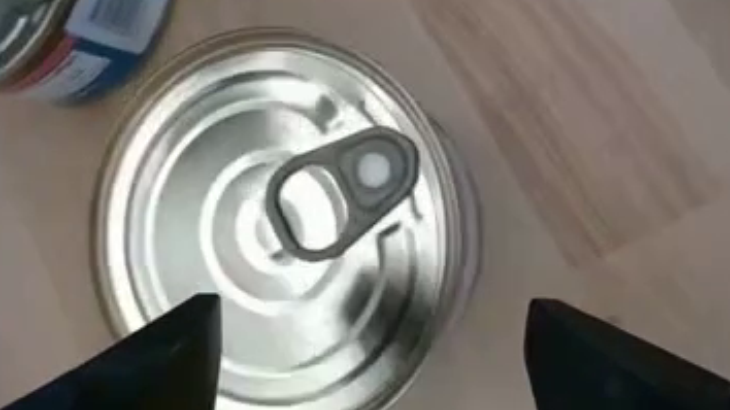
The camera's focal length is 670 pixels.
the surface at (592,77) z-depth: 15 centimetres
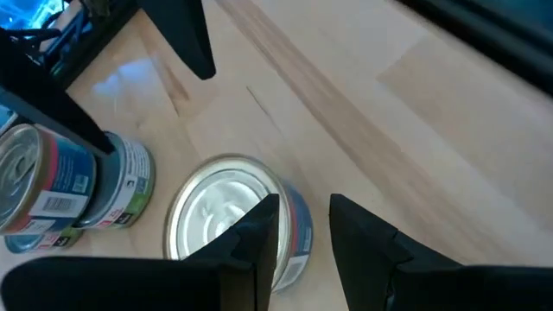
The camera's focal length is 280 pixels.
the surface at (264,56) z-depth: 23 centimetres
